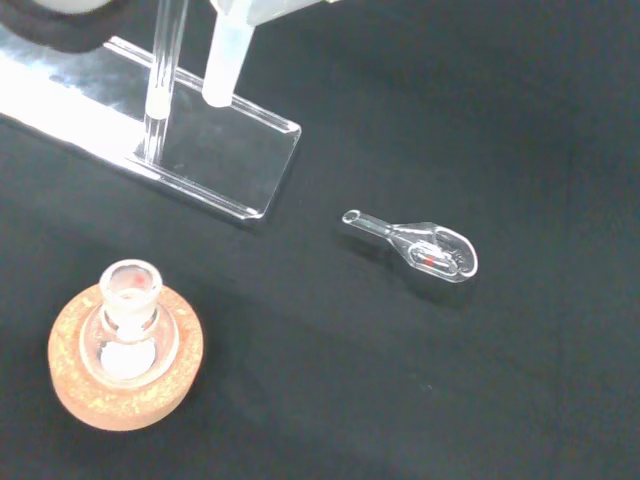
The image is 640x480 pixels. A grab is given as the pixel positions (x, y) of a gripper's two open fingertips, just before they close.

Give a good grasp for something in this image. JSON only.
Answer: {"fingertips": [[71, 274], [189, 295]]}

